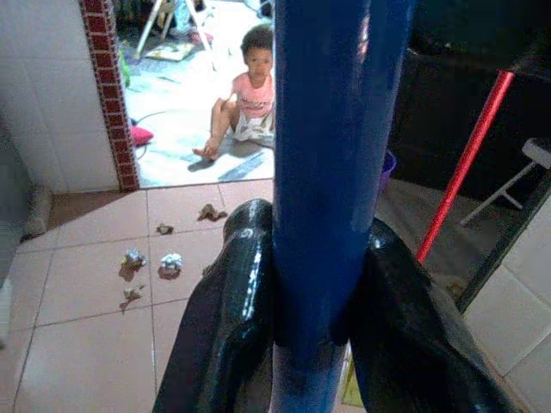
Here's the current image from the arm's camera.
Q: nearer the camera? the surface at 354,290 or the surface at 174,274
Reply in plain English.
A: The surface at 354,290, by the look of it.
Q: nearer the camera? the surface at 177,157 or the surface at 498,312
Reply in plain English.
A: The surface at 498,312, by the look of it.
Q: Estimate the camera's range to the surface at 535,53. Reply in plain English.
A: The depth is 0.062 metres.
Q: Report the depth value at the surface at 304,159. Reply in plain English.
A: It's 0.057 metres away.
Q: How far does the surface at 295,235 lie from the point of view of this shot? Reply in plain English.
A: About 0.061 metres.
